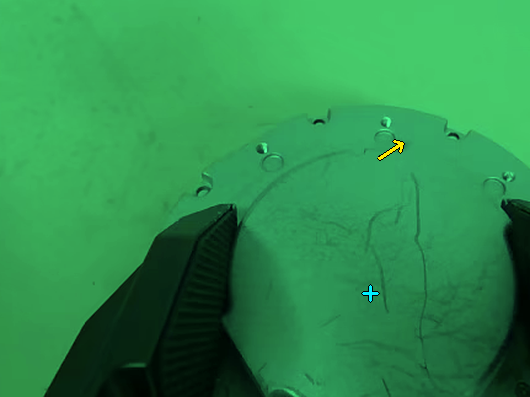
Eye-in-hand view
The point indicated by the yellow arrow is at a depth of 4.0 in.
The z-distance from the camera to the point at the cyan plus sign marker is 3.3 in.
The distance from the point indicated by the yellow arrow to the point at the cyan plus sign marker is 1.4 in.
